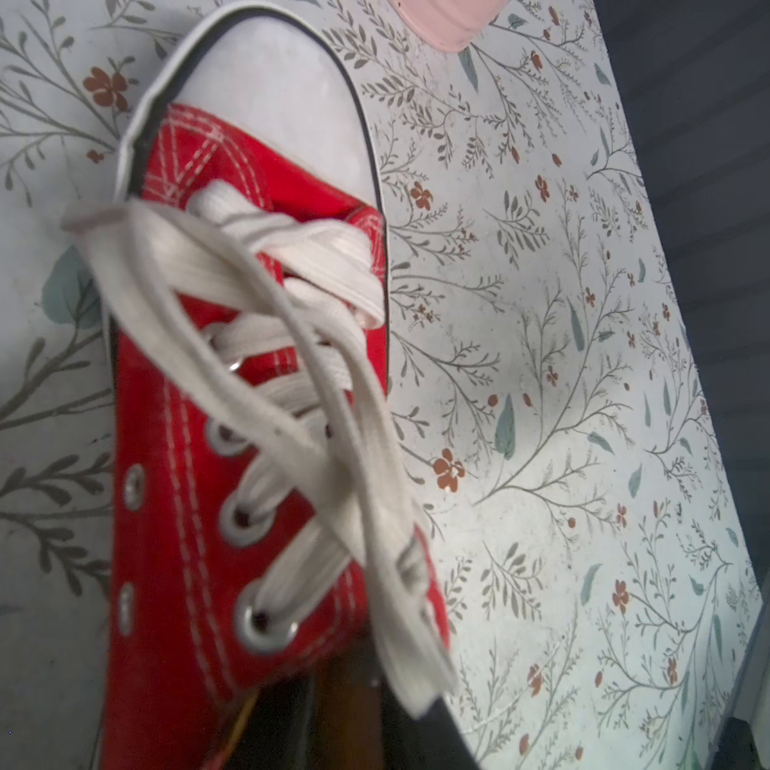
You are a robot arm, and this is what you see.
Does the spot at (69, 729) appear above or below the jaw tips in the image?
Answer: below
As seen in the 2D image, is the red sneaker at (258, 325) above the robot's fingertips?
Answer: yes
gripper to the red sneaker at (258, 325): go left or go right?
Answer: left
